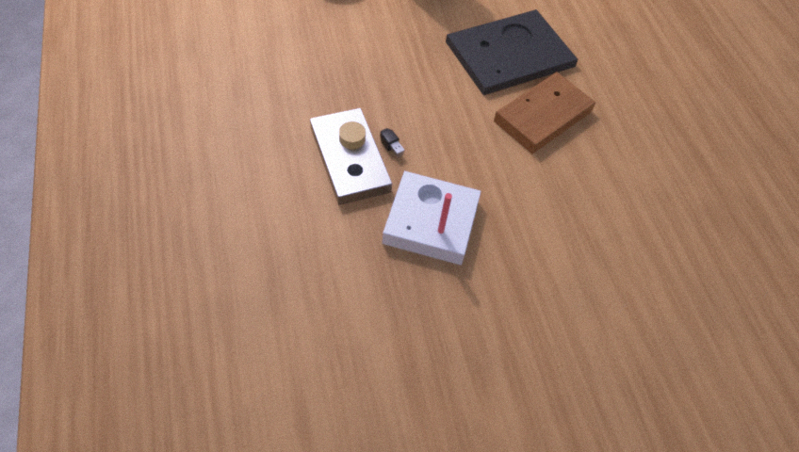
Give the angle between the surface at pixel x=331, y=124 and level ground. Roughly 0 degrees.
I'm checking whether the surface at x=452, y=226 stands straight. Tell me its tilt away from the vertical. Roughly 90 degrees.
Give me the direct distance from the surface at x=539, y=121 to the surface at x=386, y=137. Roughly 15 centimeters.
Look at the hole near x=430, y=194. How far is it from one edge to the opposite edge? Roughly 2 centimeters.
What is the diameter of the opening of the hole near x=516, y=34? Roughly 3 centimeters.
